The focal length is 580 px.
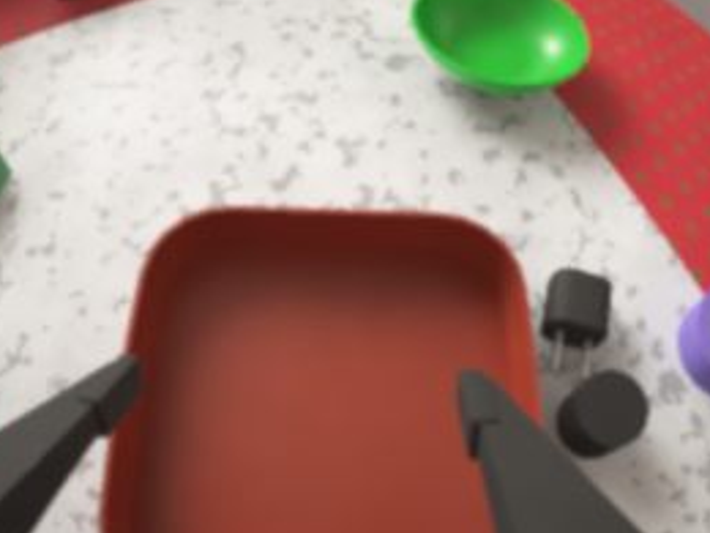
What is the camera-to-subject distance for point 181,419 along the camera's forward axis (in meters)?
0.212

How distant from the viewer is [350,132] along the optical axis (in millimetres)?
286

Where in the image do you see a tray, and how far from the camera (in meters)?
(315, 422), 0.214 meters

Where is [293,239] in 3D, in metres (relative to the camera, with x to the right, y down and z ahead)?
(-0.026, -0.011, 0.247)

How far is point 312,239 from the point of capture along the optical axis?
24.6 cm

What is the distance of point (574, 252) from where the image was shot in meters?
0.256

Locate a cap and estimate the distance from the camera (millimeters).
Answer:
[602,414], 195 millimeters

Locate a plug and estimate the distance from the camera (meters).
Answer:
(577, 312), 0.217 meters

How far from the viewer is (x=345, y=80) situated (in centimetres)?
30.5

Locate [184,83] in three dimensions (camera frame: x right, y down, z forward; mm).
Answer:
(-95, -100, 302)

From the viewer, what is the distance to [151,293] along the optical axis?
0.223 m

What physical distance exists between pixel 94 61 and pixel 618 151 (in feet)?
1.005

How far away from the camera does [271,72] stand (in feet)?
1.006

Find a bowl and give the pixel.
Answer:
[498,34]

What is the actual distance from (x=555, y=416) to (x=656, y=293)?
3.17 inches

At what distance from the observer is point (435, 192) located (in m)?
0.270
